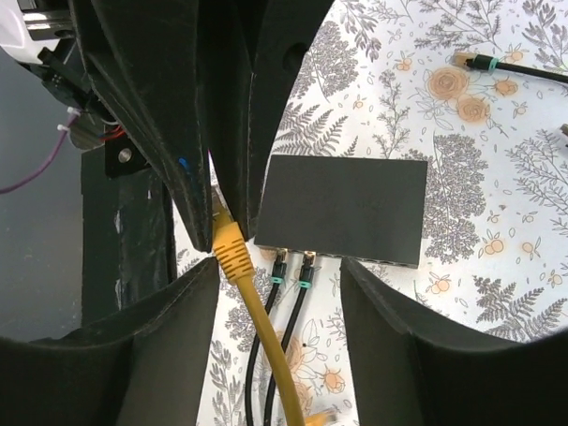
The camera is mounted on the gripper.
* **pixel (x=358, y=73) camera depth:** 0.425 meters
* **depth of pixel (x=341, y=49):** 0.441 meters
* **pixel (x=202, y=236) z distance from camera:** 0.136 meters
* **camera range to pixel (x=416, y=112):** 0.391 meters
* **pixel (x=318, y=342) distance from viewpoint:** 0.349 meters
